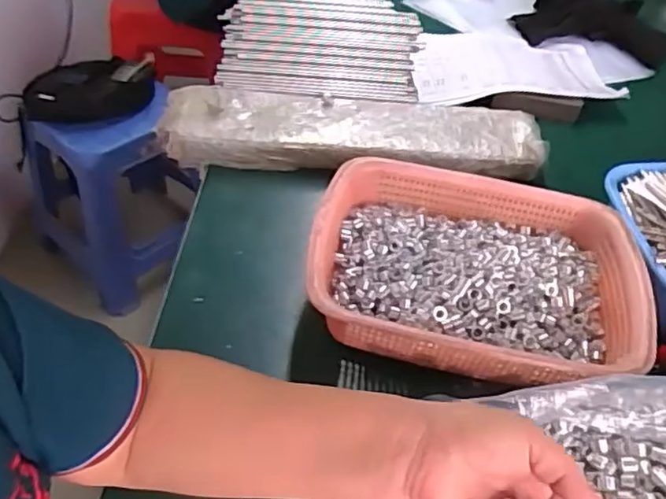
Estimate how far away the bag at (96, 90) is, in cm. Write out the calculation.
Edges: (22, 101), (154, 82)
Real size ≈ 27.7 cm
Size in the image = √((154 - 22)² + (101 - 82)²) = 133 px
Focal length ≈ 620 px
Distance = focal length × real size / size in the image = 620 × 27.7 / 133 = 129.1 cm
